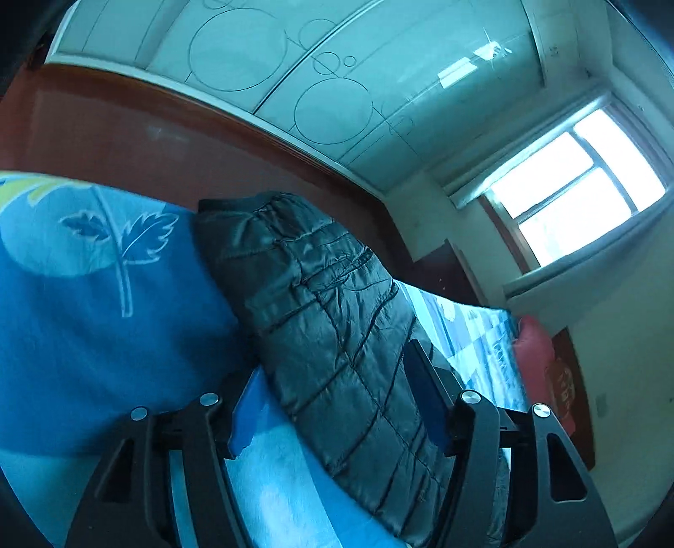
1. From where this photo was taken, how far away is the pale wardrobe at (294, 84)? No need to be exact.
1.2 m
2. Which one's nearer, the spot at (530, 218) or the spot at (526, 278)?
the spot at (526, 278)
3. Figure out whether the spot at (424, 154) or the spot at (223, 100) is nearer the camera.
the spot at (223, 100)
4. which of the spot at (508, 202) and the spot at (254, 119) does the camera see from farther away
the spot at (508, 202)
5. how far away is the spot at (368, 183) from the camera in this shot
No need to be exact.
2.1 m
